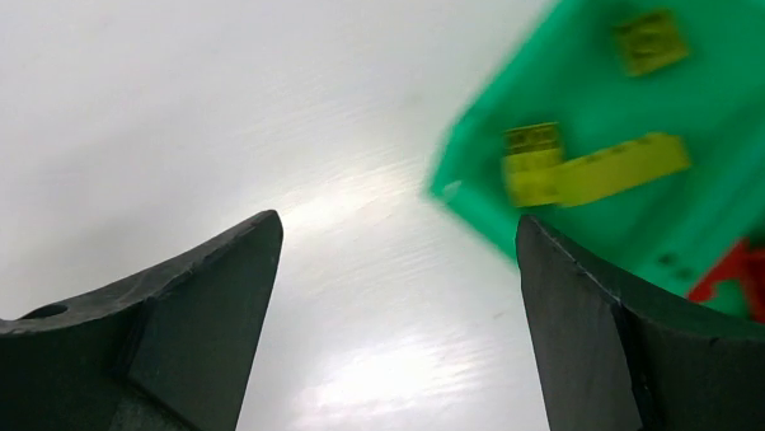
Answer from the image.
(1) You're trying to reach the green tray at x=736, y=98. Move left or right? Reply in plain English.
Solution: Looks like right.
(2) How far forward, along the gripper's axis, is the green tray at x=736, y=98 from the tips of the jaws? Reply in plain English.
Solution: I'd say 131 millimeters.
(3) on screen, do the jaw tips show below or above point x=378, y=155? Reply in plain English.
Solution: In the camera image, the jaw tips are below point x=378, y=155.
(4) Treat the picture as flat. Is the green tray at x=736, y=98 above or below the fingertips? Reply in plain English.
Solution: In the picture, the green tray at x=736, y=98 is above the fingertips.
